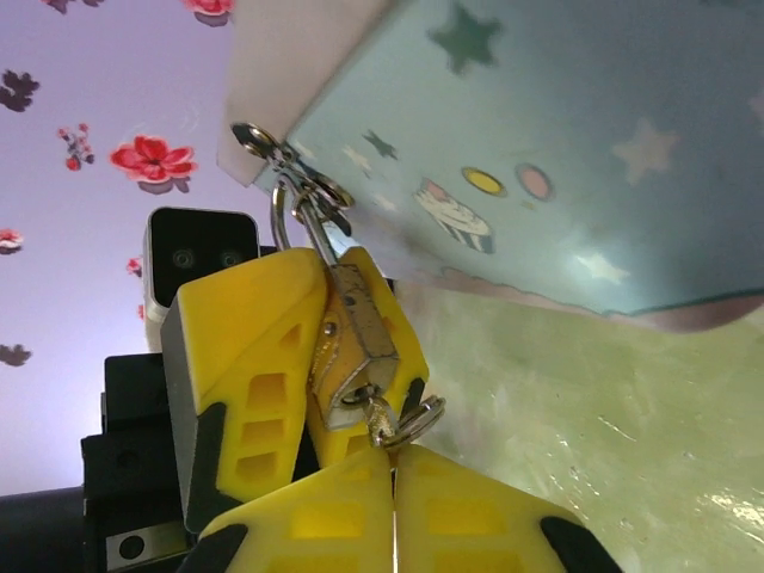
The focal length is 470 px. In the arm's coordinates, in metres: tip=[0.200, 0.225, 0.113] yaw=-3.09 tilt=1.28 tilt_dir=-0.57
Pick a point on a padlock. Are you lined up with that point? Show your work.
Padlock: pixel (353, 340)
Where the gripper would land, going straight down: (741, 430)
Offset right in the image ≈ 0.001 m
Offset up in the image ≈ 0.026 m
Image right, in the arm's axes = (cos(yaw), sin(yaw)) = (cos(-3.09), sin(-3.09)) = (-0.999, -0.052)
Image up, in the arm's axes = (-sin(yaw), cos(yaw)) = (0.052, -0.999)
Move = offset right · image right + offset up · image up = 0.001 · (-0.999, -0.052) + 0.026 · (0.052, -0.999) = (0.000, -0.026) m
Goal = tip + move = (0.200, 0.225) + (0.000, -0.026) = (0.200, 0.199) m
Distance to move = √(0.000² + (-0.026)²) = 0.026 m
Lined up (within 0.02 m)? 0.026 ≥ 0.02, so no
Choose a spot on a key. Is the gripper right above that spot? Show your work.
Key: pixel (380, 417)
Where the gripper would land, going straight down: (741, 430)
Offset right in the image ≈ -0.015 m
Offset up in the image ≈ 0.009 m
Image right, in the arm's axes = (cos(yaw), sin(yaw)) = (cos(-3.09), sin(-3.09)) = (-0.999, -0.052)
Image up, in the arm's axes = (-sin(yaw), cos(yaw)) = (0.052, -0.999)
Move = offset right · image right + offset up · image up = -0.015 · (-0.999, -0.052) + 0.009 · (0.052, -0.999) = (0.015, -0.008) m
Goal = tip + move = (0.200, 0.225) + (0.015, -0.008) = (0.215, 0.217) m
Distance to move = √(0.015² + (-0.008)²) = 0.017 m
Lined up (within 0.02 m)? 0.017 < 0.02, so yes
